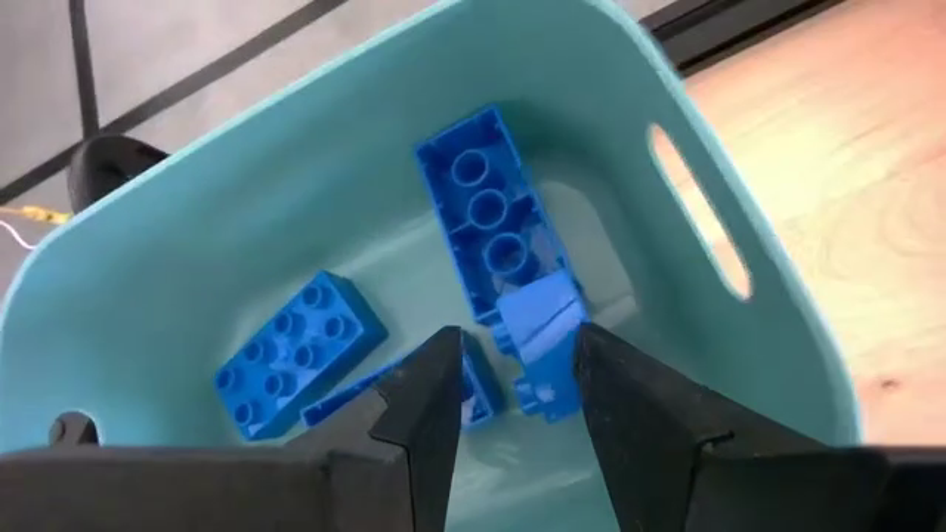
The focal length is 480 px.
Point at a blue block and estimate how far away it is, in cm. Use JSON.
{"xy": [504, 244], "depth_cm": 13.3}
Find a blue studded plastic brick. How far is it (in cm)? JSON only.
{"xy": [306, 348], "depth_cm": 17.0}
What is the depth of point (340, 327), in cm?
16.7
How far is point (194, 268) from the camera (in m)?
0.177
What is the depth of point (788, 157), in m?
0.148
